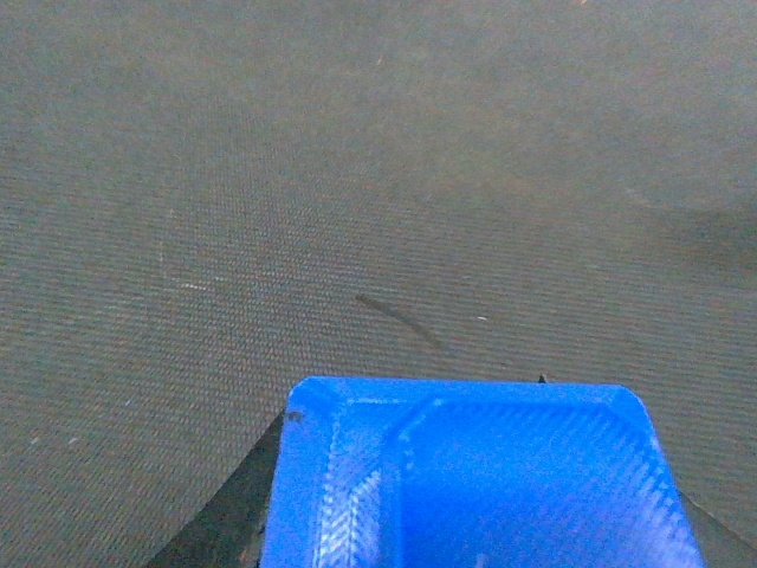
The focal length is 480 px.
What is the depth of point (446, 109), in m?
0.254
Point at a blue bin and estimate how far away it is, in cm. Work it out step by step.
Location: (411, 473)
Endpoints: (276, 472), (670, 472)
Size in pixels = 670 - 276 = 394 px
Real size ≈ 5.3 cm
Distance from the camera = focal length * real size / size in pixels = 480 * 5.3 / 394 = 6.5 cm
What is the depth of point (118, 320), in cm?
17.3
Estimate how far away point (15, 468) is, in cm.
14.5
